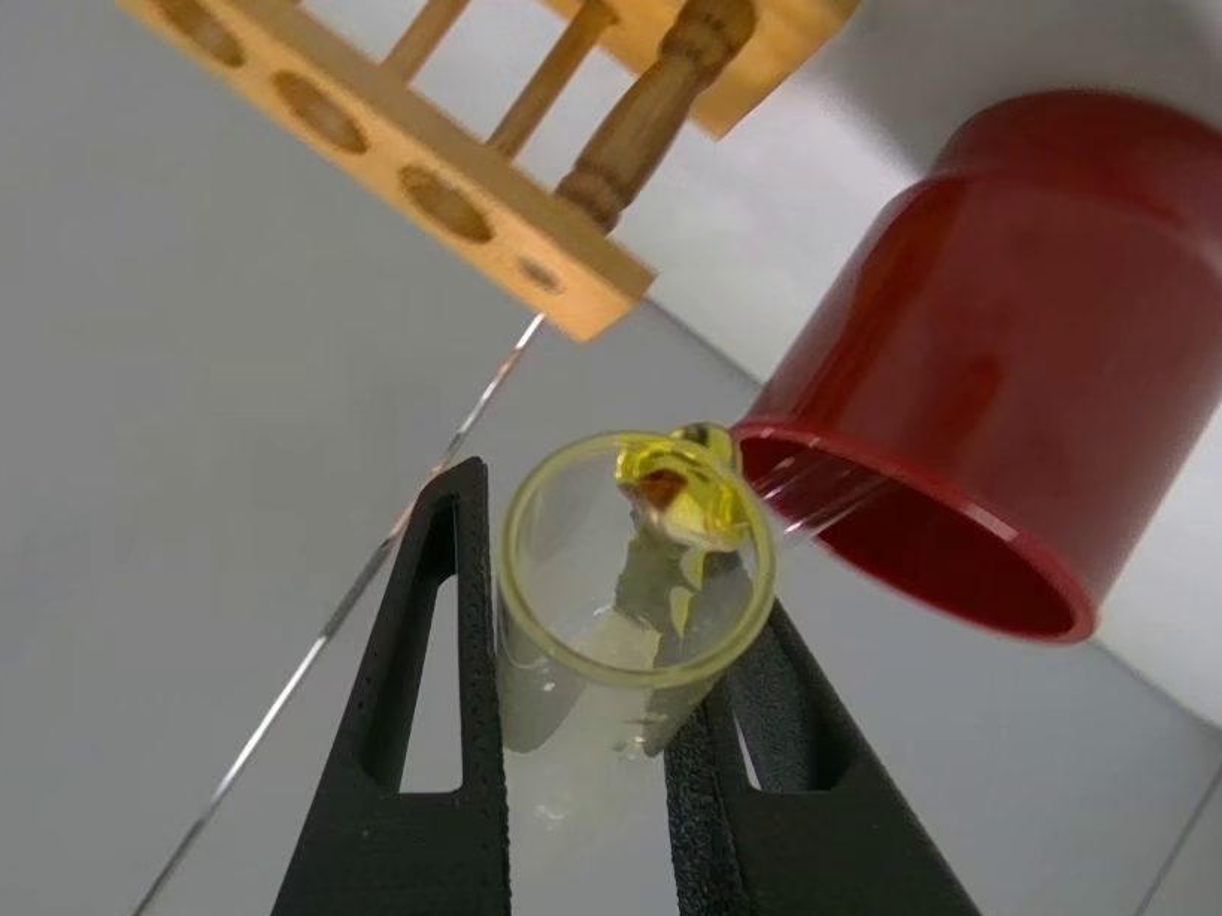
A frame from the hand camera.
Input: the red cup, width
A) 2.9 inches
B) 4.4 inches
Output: A
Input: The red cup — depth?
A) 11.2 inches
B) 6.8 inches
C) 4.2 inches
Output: B
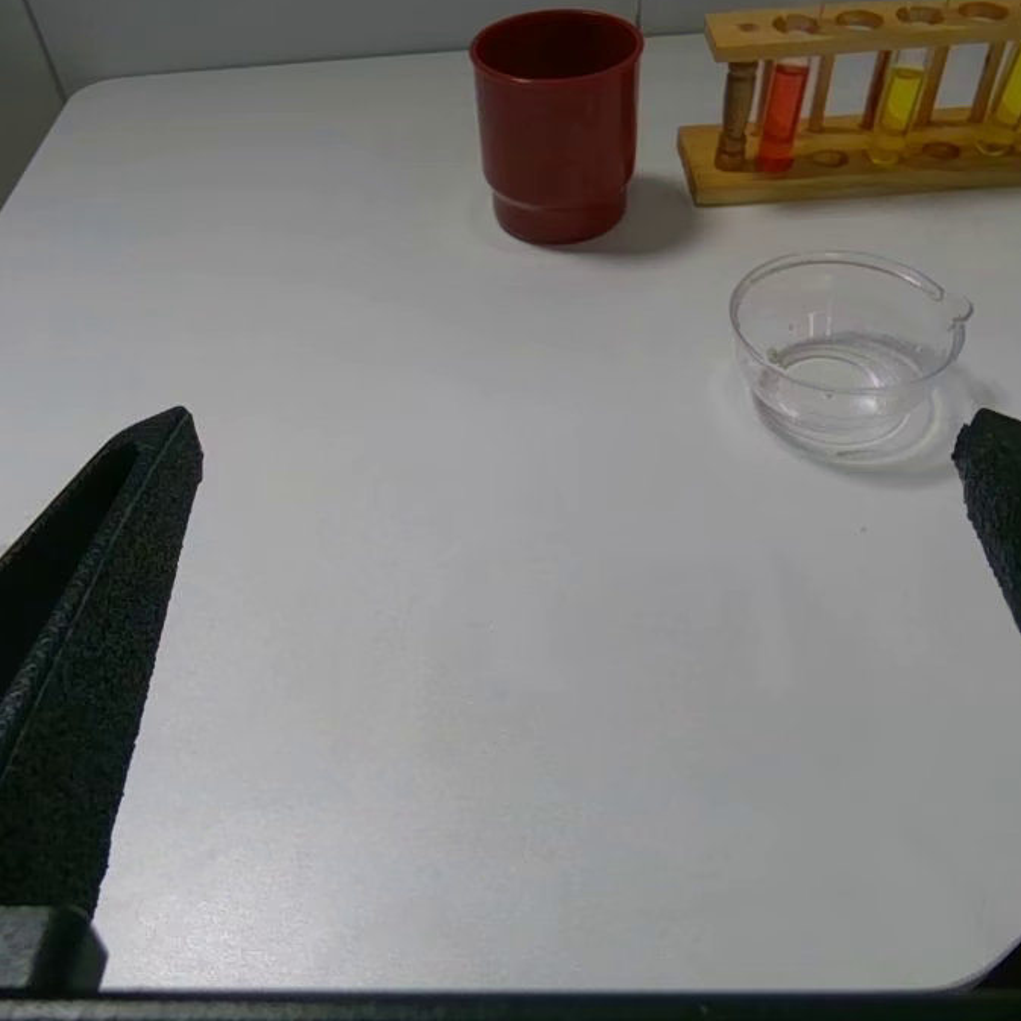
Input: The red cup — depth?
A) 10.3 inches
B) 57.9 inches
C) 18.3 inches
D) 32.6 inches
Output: C
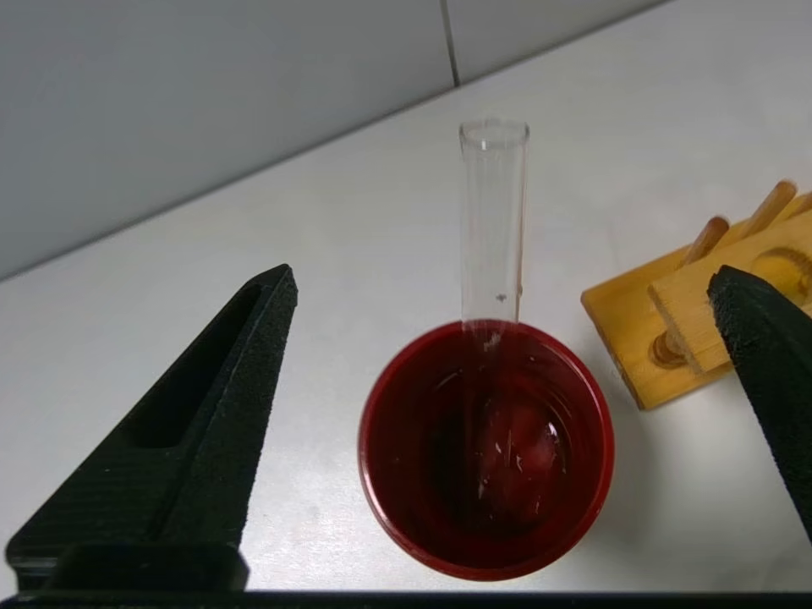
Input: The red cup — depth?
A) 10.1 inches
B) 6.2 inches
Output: A
